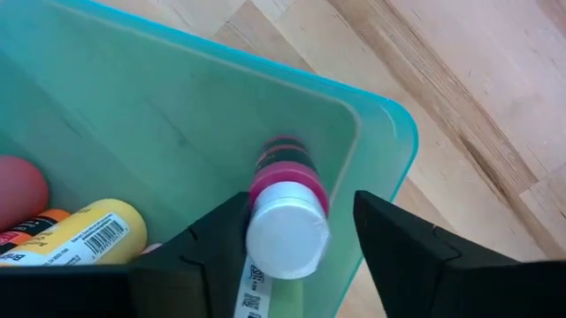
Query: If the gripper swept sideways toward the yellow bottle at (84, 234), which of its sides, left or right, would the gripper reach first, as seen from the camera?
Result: Right.
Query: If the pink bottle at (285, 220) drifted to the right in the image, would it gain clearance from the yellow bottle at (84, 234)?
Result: Yes.
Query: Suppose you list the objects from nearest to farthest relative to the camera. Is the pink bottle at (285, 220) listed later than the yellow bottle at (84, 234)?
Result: No.
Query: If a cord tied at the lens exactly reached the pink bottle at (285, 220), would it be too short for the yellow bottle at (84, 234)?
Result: Yes.
